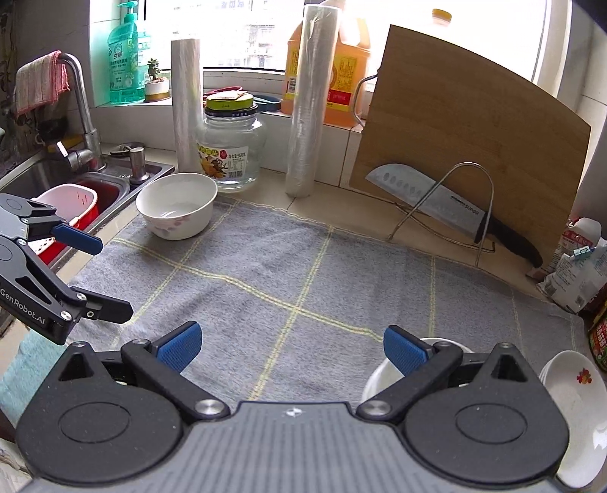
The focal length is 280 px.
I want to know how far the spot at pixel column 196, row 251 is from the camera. approximately 0.337 metres
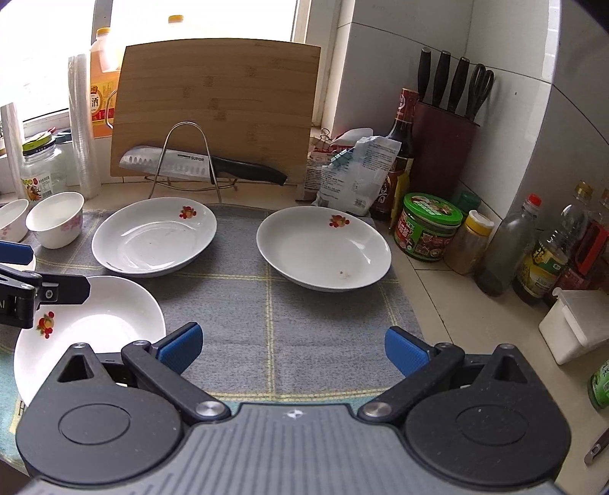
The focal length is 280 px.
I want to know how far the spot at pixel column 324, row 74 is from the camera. approximately 0.522 metres
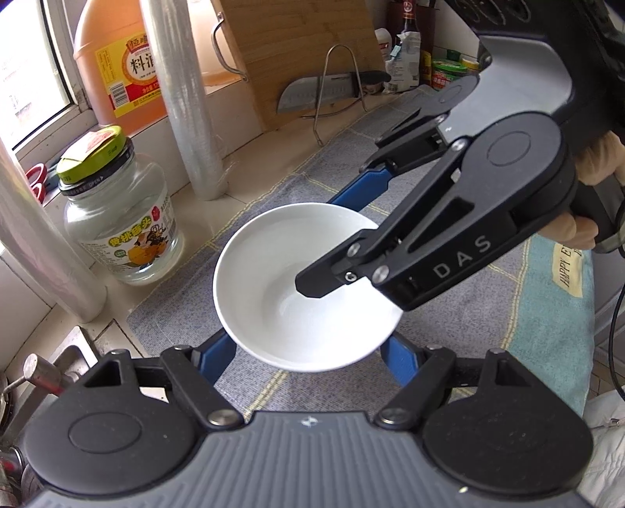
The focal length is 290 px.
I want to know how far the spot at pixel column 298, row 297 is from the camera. approximately 0.186 metres
